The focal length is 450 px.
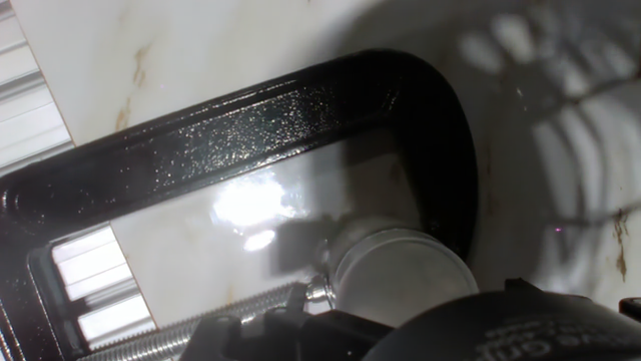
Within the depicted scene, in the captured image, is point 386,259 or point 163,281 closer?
point 386,259

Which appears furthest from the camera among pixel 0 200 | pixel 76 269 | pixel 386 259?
pixel 76 269

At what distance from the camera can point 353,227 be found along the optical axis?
0.277 m

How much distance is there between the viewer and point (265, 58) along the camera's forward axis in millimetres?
272

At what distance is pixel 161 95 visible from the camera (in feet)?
0.886

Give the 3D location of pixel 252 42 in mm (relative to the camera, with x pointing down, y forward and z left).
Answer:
(-83, 271, 44)

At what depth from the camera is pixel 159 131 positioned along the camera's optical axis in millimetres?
256

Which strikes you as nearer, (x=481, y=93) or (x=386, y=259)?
(x=386, y=259)

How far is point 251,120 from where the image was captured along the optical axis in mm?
258

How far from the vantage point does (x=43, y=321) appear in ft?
0.853

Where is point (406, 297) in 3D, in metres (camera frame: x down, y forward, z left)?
(0.051, 0.200, -0.035)

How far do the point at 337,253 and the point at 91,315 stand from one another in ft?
0.509

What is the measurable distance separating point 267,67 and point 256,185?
71mm

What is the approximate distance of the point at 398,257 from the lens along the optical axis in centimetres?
20.3

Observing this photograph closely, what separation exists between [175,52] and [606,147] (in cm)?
27.0

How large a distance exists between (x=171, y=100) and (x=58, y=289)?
13.1cm

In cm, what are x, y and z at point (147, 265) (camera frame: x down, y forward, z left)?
(5.0, 27.4, 10.8)

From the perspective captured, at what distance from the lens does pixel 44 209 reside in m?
0.256

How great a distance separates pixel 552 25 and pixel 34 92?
1.031ft

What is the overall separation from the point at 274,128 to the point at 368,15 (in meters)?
0.090

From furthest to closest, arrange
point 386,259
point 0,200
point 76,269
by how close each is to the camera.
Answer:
point 76,269 → point 0,200 → point 386,259

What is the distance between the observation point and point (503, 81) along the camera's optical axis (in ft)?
0.915
